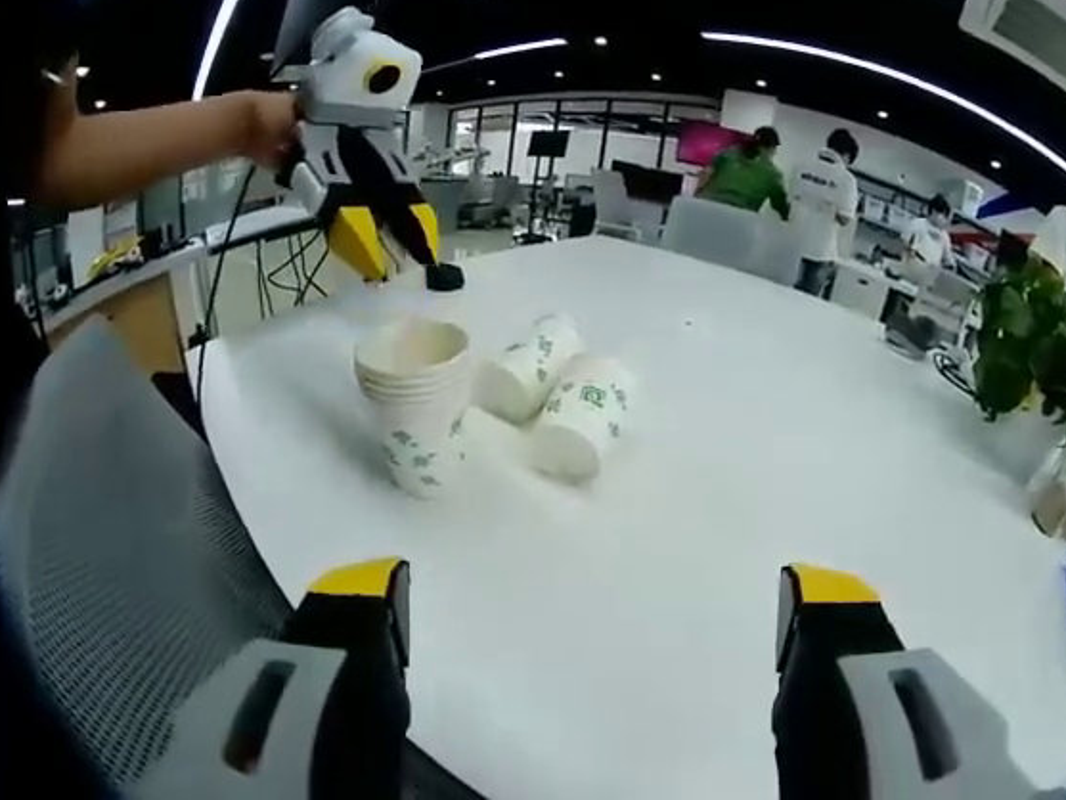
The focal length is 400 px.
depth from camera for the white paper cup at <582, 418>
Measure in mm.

270 mm

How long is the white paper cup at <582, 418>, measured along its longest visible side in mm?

99 mm

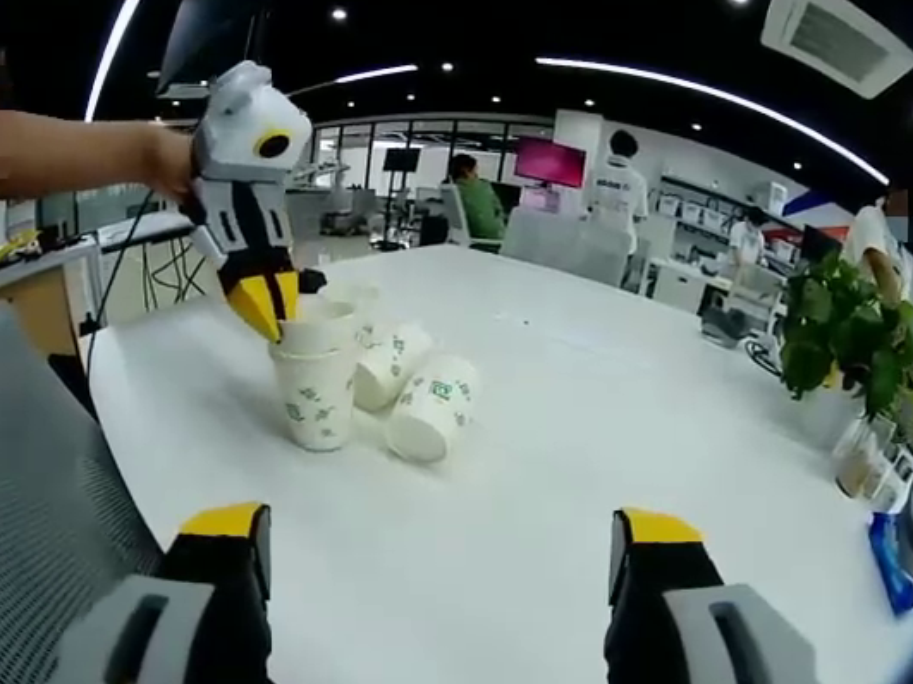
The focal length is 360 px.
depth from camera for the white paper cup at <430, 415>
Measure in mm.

265 mm

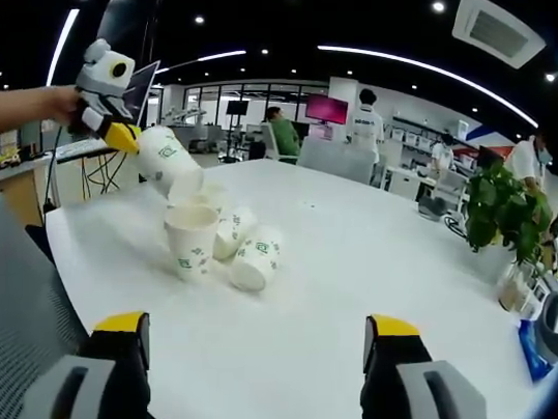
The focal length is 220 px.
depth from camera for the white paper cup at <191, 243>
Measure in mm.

256 mm

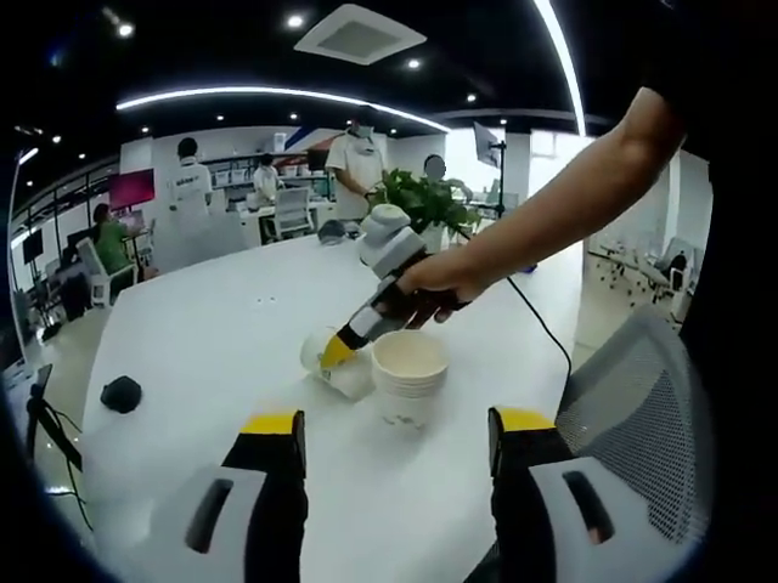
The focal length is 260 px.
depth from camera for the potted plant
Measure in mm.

805 mm

